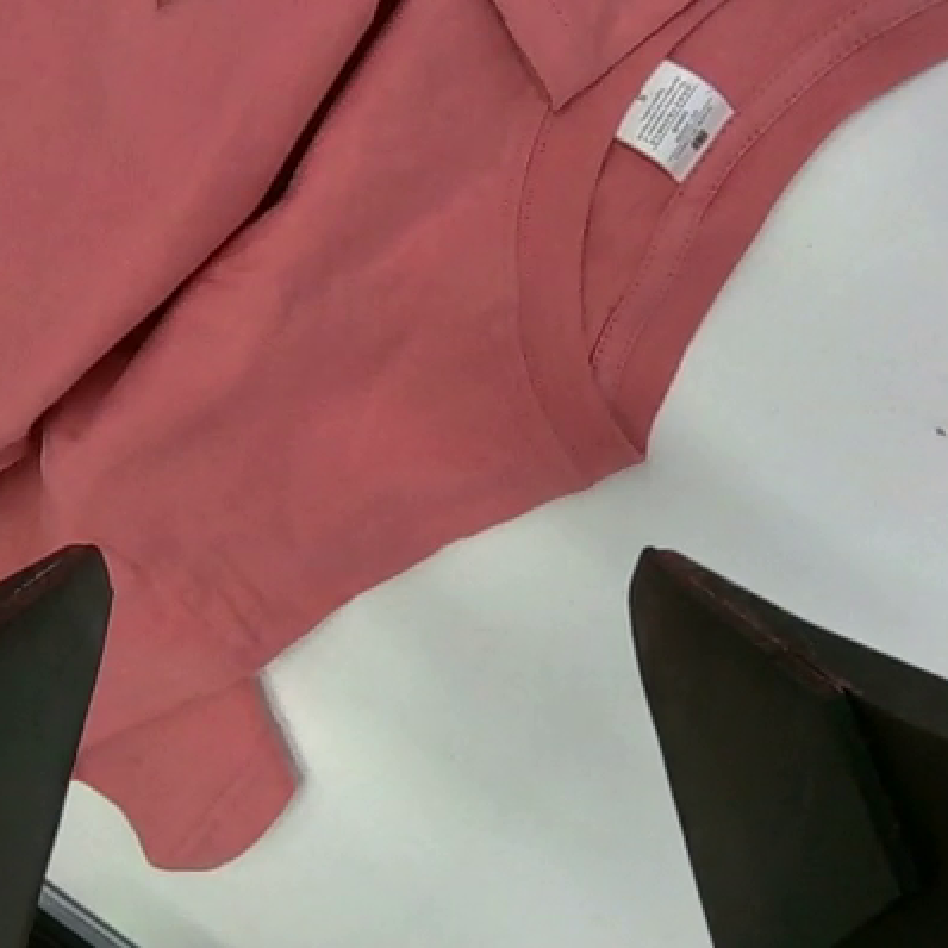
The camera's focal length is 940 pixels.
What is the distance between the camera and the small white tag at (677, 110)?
approx. 27.2 centimeters
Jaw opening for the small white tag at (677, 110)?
approx. 2.4 centimeters
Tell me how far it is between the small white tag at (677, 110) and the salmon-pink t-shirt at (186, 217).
approx. 14.5 centimeters
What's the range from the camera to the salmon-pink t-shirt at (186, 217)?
approx. 26.0 centimeters
